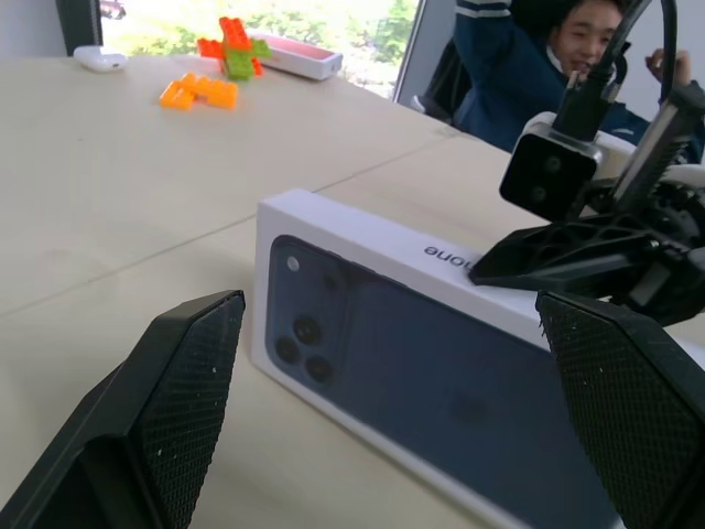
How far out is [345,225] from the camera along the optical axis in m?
0.176

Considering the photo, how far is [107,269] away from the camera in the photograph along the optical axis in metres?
0.262

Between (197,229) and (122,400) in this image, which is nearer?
(122,400)

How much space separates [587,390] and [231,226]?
284 millimetres

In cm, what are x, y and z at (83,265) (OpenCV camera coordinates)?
(-16.2, -0.1, 26.0)

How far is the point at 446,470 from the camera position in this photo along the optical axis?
0.608 ft

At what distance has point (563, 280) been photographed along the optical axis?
15.0 centimetres

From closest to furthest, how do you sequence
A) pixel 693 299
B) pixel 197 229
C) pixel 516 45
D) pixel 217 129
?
1. pixel 693 299
2. pixel 197 229
3. pixel 217 129
4. pixel 516 45

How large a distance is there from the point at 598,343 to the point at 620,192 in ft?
0.381

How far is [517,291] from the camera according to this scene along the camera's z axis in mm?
150

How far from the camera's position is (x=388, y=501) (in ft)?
0.616

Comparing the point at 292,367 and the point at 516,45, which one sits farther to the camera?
the point at 516,45

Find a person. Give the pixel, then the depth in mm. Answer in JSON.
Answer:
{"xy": [529, 65], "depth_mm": 909}

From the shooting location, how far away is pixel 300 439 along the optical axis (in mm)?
203

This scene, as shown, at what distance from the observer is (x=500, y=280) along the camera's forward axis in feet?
0.492

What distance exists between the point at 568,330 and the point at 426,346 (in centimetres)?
7.9

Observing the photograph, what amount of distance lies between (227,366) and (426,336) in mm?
90

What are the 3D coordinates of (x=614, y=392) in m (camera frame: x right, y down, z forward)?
(0.045, 0.022, 0.074)
